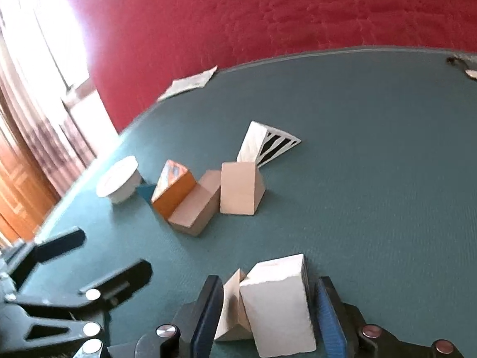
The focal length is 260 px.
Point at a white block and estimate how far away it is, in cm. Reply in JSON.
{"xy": [273, 290], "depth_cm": 10.3}
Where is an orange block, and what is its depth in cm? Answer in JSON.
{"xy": [176, 182], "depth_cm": 19.4}
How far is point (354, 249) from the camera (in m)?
0.140
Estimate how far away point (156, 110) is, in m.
0.481
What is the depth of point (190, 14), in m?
0.459
